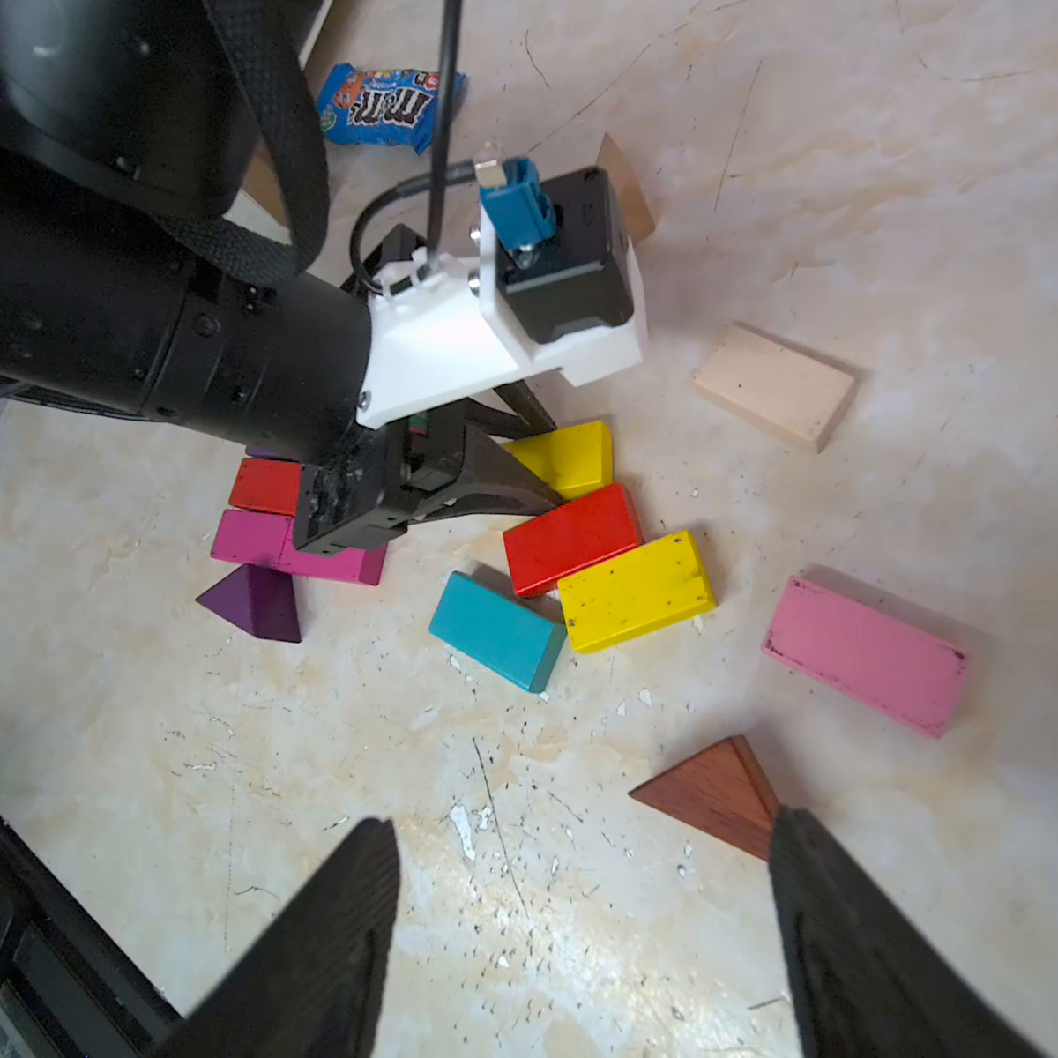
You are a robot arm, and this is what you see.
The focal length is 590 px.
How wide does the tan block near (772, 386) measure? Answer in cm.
Somewhere near 3.6 cm.
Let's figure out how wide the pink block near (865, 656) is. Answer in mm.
Somewhere near 30 mm.
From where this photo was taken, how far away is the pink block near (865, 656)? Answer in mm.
Depth: 208 mm.
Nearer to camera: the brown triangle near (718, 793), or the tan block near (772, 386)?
It looks like the brown triangle is nearer.
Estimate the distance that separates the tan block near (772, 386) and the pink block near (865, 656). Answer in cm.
Close to 10.7 cm.
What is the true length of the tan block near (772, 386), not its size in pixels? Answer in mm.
62 mm or so.
